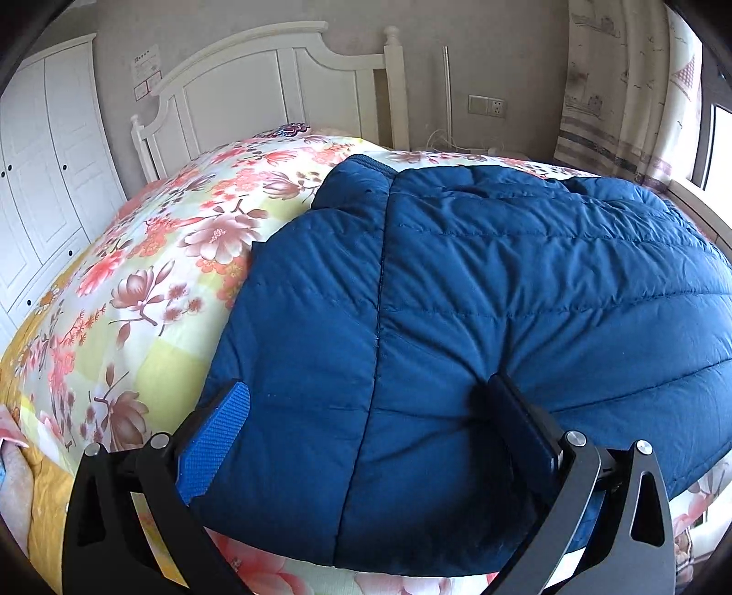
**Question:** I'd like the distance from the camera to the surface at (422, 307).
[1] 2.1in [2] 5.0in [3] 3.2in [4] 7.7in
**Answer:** 2

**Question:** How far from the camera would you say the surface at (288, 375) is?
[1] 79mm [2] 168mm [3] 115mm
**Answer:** 3

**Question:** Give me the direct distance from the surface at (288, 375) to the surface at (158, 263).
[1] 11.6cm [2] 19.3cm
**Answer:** 2

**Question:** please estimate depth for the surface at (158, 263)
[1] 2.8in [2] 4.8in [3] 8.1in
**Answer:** 3

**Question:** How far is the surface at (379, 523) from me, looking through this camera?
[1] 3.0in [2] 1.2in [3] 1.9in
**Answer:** 1

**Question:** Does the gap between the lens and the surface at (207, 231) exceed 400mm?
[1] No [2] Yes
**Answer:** 1

